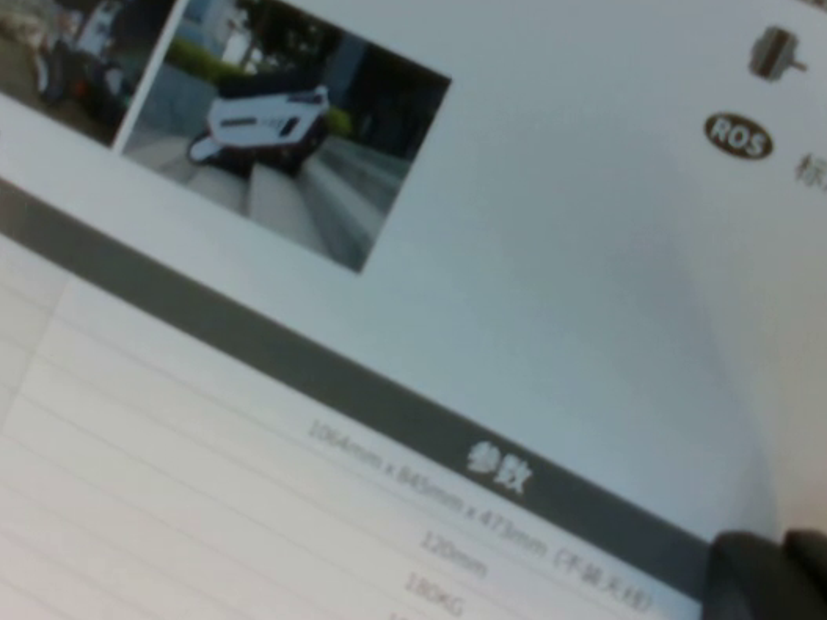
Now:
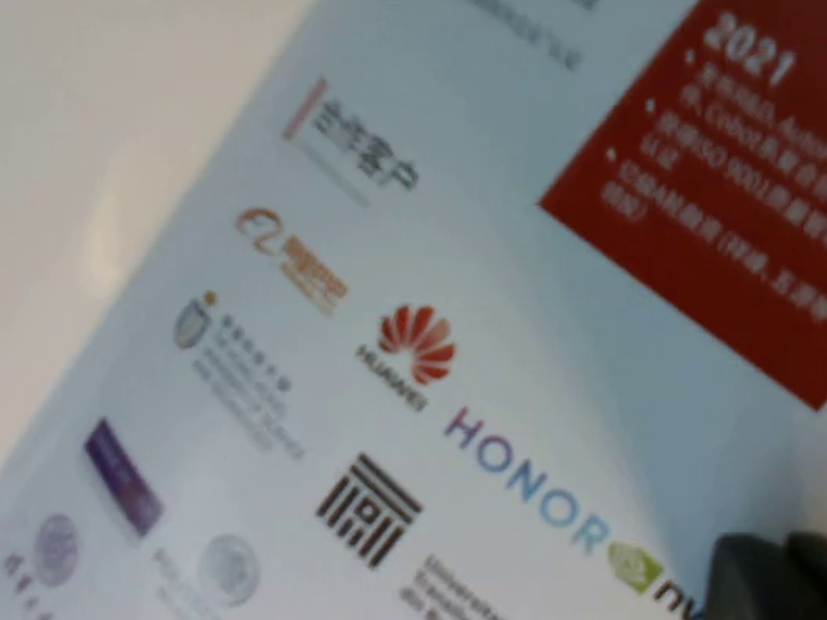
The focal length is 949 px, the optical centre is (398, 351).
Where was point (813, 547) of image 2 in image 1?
on the gripper
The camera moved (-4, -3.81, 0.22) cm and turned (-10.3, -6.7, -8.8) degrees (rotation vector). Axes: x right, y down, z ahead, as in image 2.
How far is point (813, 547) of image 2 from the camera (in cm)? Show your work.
Same point in image 1: it moves with the camera, so can't triangulate
Estimated depth ≈ 11.1 cm
